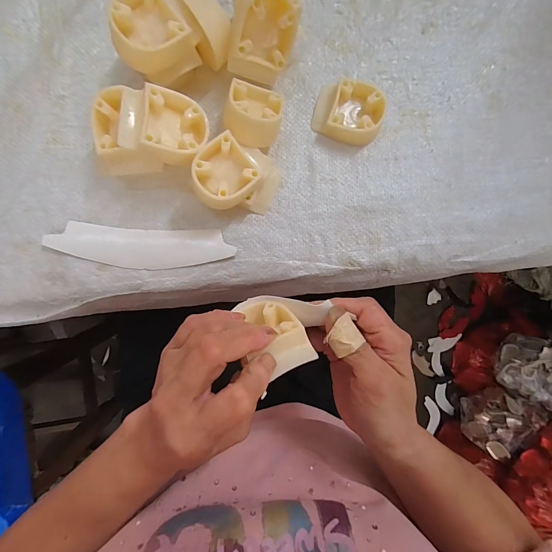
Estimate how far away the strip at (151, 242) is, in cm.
26.5
